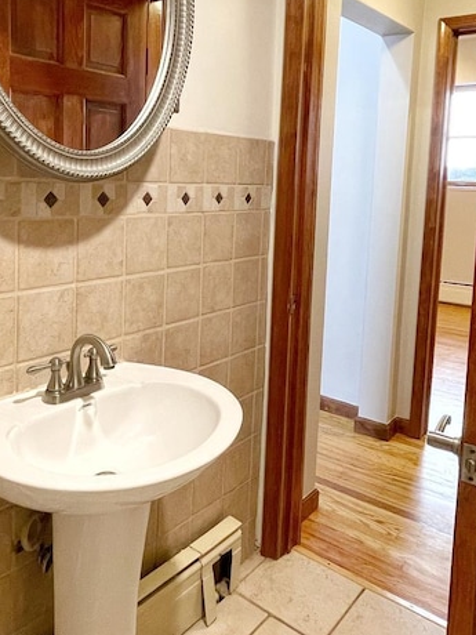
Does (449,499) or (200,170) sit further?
(449,499)

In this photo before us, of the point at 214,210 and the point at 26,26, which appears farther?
the point at 214,210

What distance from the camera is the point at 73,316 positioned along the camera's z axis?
1.22 m

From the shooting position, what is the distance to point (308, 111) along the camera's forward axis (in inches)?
68.3

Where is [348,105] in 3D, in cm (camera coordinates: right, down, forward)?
(57, -111, 287)

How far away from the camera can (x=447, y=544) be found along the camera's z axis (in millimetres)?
2231

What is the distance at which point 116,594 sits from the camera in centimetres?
111

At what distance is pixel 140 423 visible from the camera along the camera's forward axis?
1264mm

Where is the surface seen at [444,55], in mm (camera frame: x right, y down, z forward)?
(999, -1283, 2706)

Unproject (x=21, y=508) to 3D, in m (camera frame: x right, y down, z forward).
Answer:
(-0.46, 0.40, 1.20)

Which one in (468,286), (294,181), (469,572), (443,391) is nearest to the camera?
(469,572)

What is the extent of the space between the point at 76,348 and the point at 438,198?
221cm

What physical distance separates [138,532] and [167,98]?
933mm

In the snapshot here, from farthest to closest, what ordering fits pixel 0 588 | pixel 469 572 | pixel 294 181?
1. pixel 294 181
2. pixel 0 588
3. pixel 469 572

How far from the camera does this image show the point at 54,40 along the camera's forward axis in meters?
1.02

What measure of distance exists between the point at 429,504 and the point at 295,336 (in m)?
1.03

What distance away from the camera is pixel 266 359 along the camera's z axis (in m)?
1.91

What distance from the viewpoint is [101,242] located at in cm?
124

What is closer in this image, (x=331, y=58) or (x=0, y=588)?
(x=0, y=588)

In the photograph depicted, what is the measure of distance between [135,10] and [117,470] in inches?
40.0

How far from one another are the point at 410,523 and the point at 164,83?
1.88m

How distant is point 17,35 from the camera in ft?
3.09

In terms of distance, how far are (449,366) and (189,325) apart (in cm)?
325
